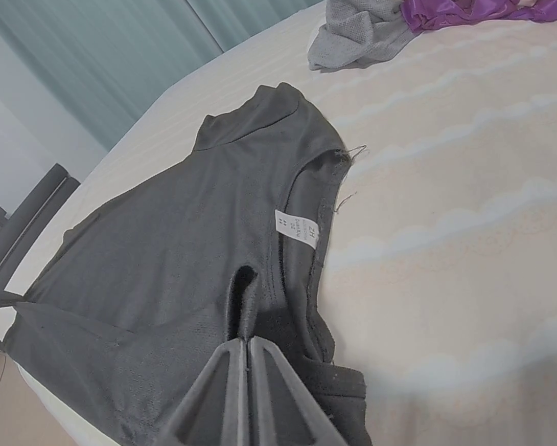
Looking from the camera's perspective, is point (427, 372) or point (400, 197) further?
point (400, 197)

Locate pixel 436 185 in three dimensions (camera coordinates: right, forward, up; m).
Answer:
(0.106, 0.165, 0.023)

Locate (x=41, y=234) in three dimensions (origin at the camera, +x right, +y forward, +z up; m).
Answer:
(-0.816, 0.699, -0.053)

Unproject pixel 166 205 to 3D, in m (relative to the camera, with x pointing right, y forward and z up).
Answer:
(-0.138, 0.310, 0.021)

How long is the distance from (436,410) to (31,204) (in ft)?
8.410

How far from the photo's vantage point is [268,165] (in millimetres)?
259

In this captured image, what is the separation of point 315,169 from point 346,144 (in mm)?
46

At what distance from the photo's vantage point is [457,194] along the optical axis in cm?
15.3

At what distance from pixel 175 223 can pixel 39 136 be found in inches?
103.38

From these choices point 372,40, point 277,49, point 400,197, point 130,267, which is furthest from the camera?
point 277,49

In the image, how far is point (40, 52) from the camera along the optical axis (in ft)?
4.692

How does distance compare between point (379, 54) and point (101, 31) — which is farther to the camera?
point (101, 31)

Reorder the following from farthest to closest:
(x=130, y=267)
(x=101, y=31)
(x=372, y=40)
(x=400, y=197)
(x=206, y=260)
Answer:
(x=101, y=31)
(x=372, y=40)
(x=130, y=267)
(x=206, y=260)
(x=400, y=197)

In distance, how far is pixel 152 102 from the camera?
71.28 inches

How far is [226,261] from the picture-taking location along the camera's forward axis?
0.192m

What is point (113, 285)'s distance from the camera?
249 millimetres

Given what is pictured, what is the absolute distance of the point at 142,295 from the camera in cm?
21.8

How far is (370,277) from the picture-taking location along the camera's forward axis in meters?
0.152

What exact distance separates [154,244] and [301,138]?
187 mm

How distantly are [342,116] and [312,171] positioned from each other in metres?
0.092

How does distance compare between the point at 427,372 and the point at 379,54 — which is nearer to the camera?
the point at 427,372

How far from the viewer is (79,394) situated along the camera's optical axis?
170 mm

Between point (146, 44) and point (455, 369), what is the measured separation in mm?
2100
